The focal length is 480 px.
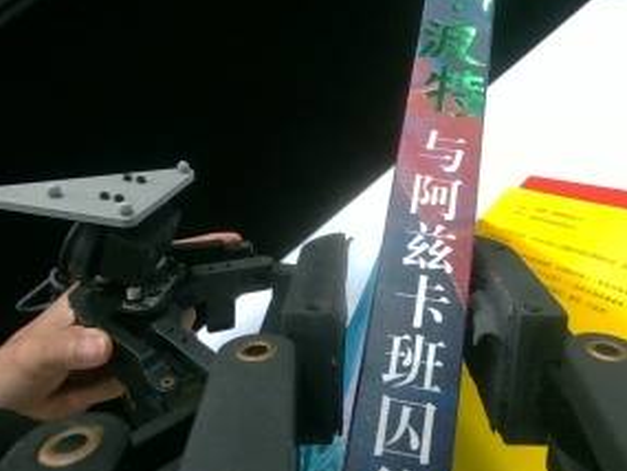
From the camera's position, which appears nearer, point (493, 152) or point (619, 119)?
point (619, 119)

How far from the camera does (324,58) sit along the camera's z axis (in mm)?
1101

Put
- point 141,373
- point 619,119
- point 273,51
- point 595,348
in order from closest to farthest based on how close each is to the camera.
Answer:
point 595,348 → point 141,373 → point 619,119 → point 273,51

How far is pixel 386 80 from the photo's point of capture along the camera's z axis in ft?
3.817

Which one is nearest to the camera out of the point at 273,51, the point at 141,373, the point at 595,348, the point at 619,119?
the point at 595,348

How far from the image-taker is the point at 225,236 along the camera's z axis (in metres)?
0.310

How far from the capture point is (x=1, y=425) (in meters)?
0.282

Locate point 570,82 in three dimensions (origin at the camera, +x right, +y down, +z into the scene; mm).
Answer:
(201, -119, 355)

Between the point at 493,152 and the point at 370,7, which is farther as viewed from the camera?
the point at 370,7

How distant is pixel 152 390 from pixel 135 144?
2.941ft

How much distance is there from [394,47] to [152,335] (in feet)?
3.534

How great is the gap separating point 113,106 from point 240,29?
0.305 meters

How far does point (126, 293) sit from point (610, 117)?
310mm

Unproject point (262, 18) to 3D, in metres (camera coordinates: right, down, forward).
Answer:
(-0.105, -0.463, 1.038)

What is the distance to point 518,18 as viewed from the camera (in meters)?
1.226

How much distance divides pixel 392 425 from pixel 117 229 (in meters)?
0.189

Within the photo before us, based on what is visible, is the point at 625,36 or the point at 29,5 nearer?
the point at 625,36

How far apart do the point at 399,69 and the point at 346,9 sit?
0.189 metres

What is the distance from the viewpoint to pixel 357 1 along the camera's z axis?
108.9 centimetres

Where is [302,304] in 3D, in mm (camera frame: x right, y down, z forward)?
(-2, 11, 78)

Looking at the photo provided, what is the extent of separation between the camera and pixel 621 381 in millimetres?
59

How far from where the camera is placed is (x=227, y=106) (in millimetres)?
1061

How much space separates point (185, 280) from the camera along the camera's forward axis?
0.275 m
